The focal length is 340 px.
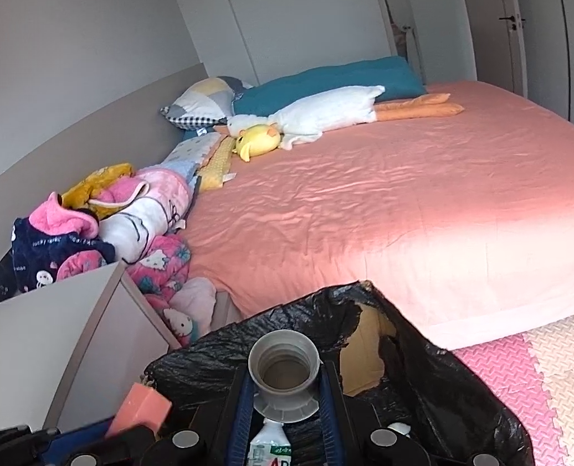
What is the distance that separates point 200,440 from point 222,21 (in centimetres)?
307.7

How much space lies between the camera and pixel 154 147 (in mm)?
1628

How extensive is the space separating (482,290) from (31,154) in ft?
4.493

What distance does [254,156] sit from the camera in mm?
1497

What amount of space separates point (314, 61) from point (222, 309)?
254.8 centimetres

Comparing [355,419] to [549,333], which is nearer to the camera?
[355,419]

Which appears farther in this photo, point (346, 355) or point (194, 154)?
point (194, 154)

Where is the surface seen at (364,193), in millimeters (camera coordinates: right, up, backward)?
(232, 123, -1004)

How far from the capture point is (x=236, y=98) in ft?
6.439

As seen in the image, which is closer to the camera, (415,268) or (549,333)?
(415,268)

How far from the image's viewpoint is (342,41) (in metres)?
2.588

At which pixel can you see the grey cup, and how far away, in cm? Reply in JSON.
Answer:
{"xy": [285, 379], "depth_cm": 12.1}

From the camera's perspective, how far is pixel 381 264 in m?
0.801

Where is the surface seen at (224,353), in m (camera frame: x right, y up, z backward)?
(-0.079, -0.150, -0.406)

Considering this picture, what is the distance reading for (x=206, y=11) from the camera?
2.386m

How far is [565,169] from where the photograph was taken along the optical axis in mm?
822

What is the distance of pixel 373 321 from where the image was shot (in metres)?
0.426

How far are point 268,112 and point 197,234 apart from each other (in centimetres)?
95.1
